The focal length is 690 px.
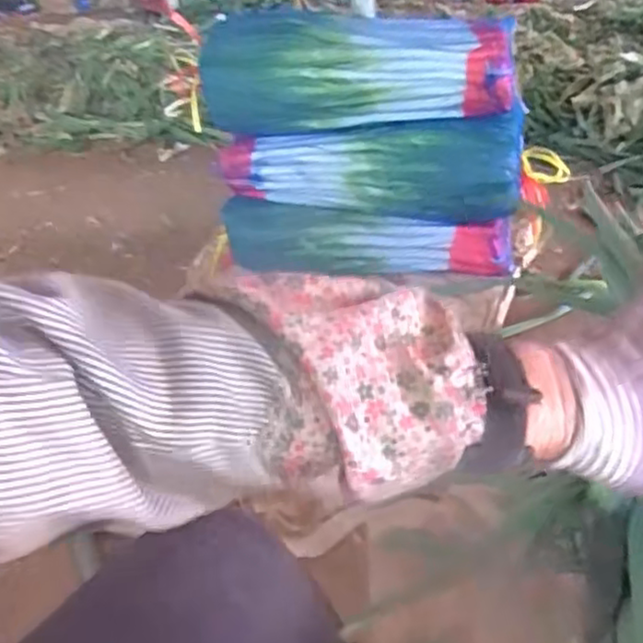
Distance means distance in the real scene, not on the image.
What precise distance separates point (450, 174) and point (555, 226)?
38.9cm

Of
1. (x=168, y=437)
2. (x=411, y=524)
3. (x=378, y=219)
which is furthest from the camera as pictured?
(x=378, y=219)

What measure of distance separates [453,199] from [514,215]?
8.55 inches

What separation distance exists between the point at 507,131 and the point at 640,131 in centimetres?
103.5

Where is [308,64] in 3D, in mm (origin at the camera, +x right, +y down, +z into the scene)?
(-26, -522, 1372)

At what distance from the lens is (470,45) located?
1.28m

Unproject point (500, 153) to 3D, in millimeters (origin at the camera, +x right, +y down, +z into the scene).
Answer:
(369, -347, 1369)

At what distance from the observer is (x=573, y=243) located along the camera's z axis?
1576mm

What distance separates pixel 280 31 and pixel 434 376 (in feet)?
4.10

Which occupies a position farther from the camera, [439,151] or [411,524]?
[439,151]

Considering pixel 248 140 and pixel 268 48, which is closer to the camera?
pixel 268 48

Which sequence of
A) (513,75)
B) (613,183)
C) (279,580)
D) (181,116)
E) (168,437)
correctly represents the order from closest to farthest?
(168,437) < (279,580) < (513,75) < (613,183) < (181,116)

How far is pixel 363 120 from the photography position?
1408mm

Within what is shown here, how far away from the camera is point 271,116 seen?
1499 mm

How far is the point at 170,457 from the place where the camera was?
26.8 cm

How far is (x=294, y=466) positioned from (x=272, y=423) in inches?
1.27

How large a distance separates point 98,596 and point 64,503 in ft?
0.47

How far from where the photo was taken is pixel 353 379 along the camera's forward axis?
28.9 cm

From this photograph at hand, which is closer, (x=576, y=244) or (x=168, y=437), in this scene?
(x=168, y=437)

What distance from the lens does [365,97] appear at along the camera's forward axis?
1.38 metres

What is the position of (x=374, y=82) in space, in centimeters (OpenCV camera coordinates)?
(10.8, -48.5, 136.0)

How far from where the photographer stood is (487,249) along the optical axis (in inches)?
58.04

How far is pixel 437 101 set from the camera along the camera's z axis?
1.35 meters
